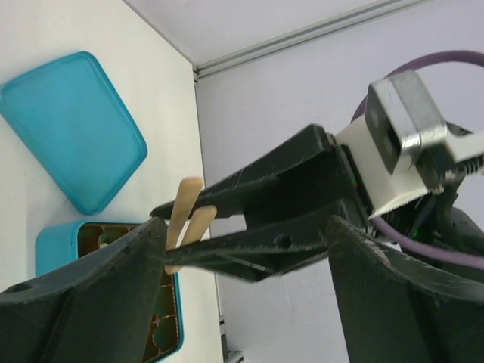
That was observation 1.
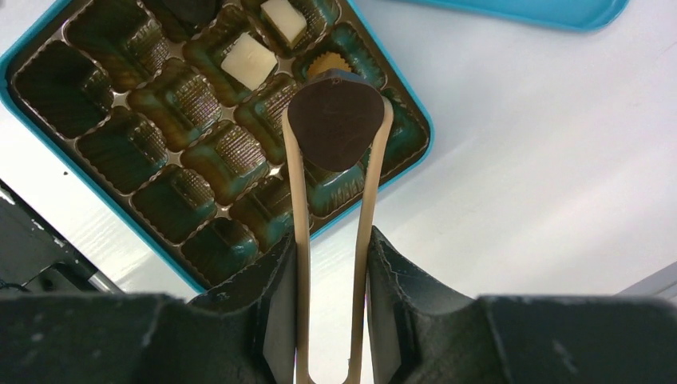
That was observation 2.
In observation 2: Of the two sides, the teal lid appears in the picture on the right.
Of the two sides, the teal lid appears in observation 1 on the left.
